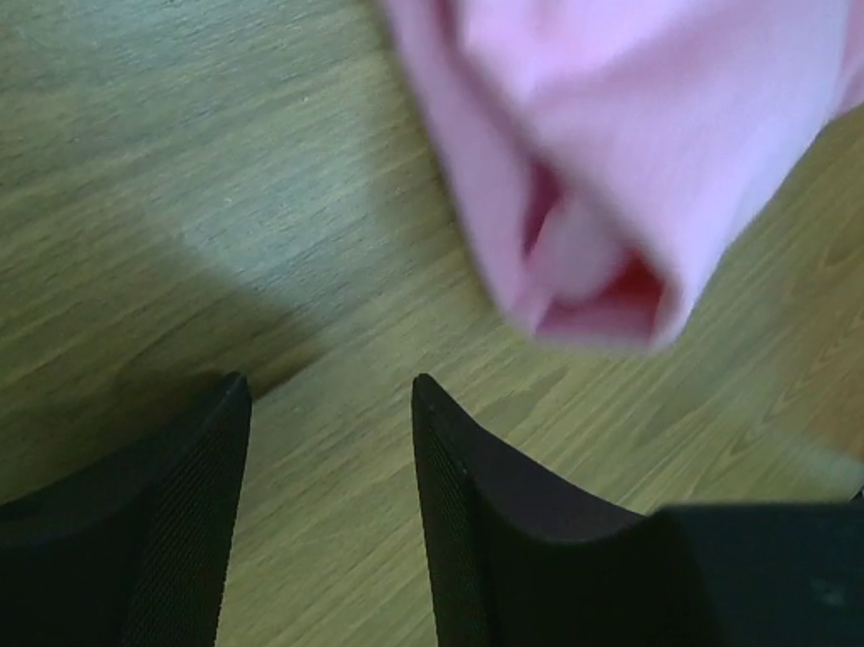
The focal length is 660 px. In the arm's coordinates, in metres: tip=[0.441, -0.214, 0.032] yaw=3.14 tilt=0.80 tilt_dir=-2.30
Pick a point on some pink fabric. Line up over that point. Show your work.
Pink fabric: pixel (628, 58)
Going straight down, the gripper lands at: (294, 367)
Error right in the picture ≈ 0.087 m
Error up in the picture ≈ 0.072 m
Picture right, in the arm's axes = (cos(yaw), sin(yaw)) = (cos(3.14), sin(3.14)) = (-1.000, 0.002)
Picture up, in the arm's axes = (-sin(yaw), cos(yaw)) = (-0.002, -1.000)
Move = error right · picture right + error up · picture up = 0.087 · (-1.000, 0.002) + 0.072 · (-0.002, -1.000) = (-0.087, -0.072) m
New position = tip + move = (0.441, -0.214) + (-0.087, -0.072) = (0.354, -0.286) m
Length of the move = √((-0.087)² + (-0.072)²) = 0.113 m
Lined up already (within 0.02 m)? 0.113 ≥ 0.02, so no
